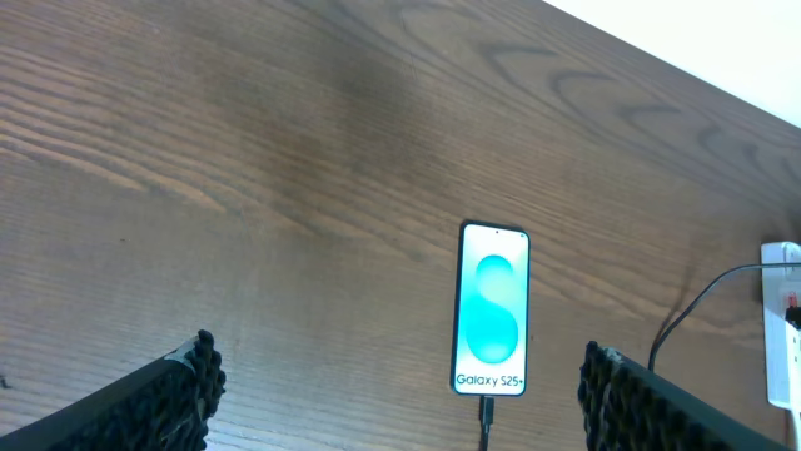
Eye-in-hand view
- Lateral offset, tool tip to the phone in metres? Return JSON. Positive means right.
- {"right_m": 0.083}
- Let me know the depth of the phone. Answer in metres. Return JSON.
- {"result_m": 0.384}
